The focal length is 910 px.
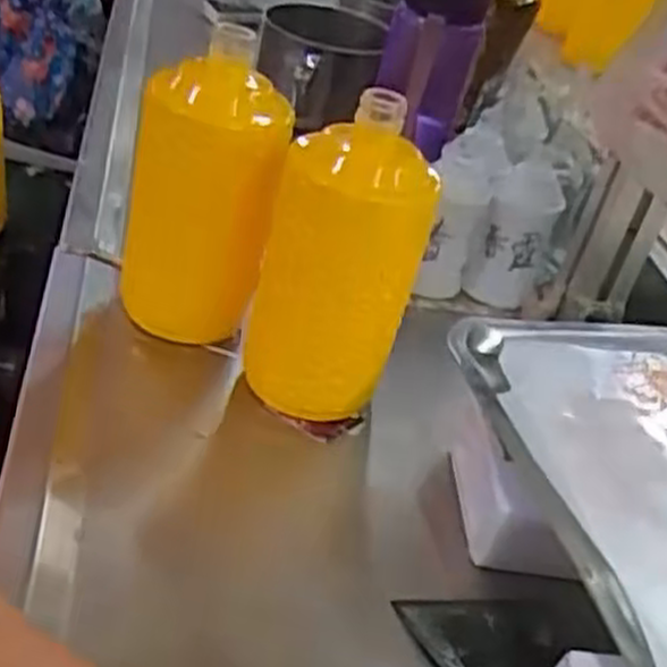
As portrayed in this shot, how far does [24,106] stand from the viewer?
118.8 cm

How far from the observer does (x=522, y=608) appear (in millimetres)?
462

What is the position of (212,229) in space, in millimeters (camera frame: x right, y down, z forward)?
(-74, -62, 561)

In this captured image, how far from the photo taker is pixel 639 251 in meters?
0.655

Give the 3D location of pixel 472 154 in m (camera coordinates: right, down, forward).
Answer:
(0.102, -0.131, 0.707)

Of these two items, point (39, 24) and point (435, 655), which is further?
point (39, 24)

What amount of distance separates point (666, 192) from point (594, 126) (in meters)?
0.061

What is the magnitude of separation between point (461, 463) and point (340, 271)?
0.426 ft

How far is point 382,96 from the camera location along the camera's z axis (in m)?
0.499

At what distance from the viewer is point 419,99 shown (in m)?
0.790

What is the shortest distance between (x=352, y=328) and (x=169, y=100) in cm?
16.6

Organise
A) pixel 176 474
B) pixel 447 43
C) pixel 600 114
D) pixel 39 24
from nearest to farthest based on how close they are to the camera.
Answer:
pixel 176 474
pixel 600 114
pixel 447 43
pixel 39 24

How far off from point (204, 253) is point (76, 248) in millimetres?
127

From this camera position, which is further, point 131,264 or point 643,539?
point 131,264

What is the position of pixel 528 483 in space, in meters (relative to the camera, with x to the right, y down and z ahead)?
(0.103, 0.080, 0.485)

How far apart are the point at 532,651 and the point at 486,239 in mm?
353

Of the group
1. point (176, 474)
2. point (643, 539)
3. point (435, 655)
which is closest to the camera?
point (435, 655)

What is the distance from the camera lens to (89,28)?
3.702ft

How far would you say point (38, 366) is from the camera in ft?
1.773

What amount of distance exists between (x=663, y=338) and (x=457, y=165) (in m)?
0.196

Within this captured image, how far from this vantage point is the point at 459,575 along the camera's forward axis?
487 mm

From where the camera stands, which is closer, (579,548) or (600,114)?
(579,548)

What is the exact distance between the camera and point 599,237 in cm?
67.5
